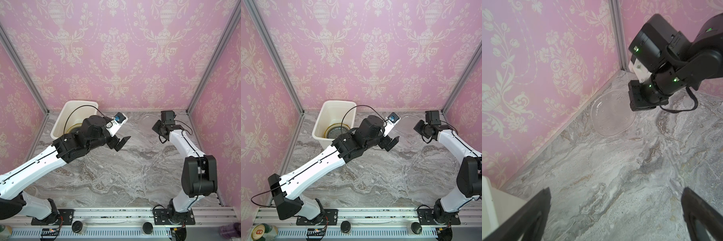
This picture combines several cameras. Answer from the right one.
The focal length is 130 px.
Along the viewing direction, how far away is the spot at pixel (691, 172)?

38.9 cm

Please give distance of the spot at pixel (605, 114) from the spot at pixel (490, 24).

44.6 cm

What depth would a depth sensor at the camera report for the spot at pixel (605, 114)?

62.5 cm

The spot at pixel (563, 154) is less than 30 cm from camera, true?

No

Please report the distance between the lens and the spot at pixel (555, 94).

59.4 cm

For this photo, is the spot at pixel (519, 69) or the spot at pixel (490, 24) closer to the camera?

The spot at pixel (490, 24)

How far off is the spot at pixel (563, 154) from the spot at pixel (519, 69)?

32.3 cm

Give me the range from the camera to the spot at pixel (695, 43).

16.0 cm

